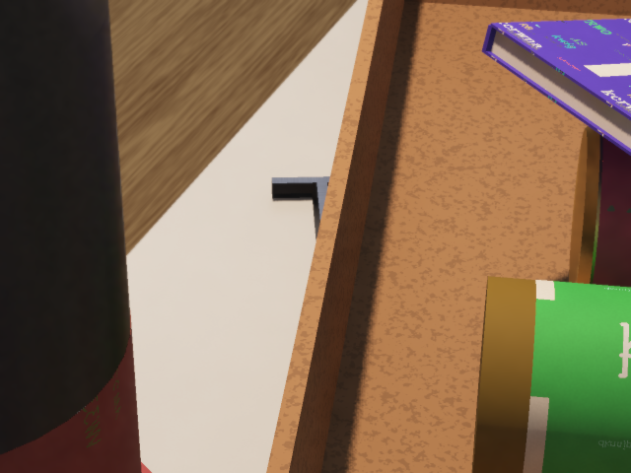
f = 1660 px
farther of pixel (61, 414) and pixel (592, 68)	Pixel (592, 68)
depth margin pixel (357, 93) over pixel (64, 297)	28.1cm
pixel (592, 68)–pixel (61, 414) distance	27.3cm
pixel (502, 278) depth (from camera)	52.1cm
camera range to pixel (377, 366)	58.5cm
